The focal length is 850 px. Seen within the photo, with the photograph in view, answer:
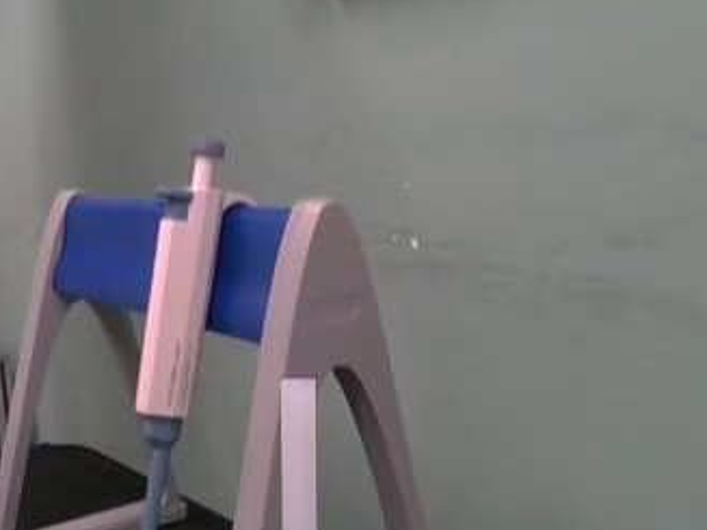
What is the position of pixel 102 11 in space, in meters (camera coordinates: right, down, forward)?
(-0.370, -0.374, 1.227)

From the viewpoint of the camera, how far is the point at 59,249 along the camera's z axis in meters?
0.59

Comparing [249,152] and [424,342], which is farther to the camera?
[249,152]

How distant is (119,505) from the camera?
71.8 centimetres

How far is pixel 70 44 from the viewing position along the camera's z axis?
4.312 feet

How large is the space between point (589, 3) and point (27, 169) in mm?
1116

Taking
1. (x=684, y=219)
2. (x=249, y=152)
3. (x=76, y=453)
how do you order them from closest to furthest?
(x=684, y=219) → (x=76, y=453) → (x=249, y=152)

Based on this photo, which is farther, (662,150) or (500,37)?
(500,37)

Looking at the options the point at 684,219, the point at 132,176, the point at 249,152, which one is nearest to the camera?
the point at 684,219

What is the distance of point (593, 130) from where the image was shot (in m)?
0.71

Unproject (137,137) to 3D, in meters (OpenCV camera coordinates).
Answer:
(-0.313, -0.185, 1.210)

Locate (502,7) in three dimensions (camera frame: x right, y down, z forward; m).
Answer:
(0.125, -0.220, 0.751)

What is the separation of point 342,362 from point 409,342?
18.60 inches

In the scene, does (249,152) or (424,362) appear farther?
(249,152)

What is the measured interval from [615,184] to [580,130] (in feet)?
0.17

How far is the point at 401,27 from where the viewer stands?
2.735ft

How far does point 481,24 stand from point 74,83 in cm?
78.6

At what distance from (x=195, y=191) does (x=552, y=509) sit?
1.651ft

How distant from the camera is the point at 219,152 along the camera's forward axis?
44.6cm

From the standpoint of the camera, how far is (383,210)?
88.2cm

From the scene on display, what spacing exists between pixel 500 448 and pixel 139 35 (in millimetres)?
746

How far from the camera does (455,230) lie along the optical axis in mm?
822

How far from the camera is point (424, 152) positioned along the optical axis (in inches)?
32.87
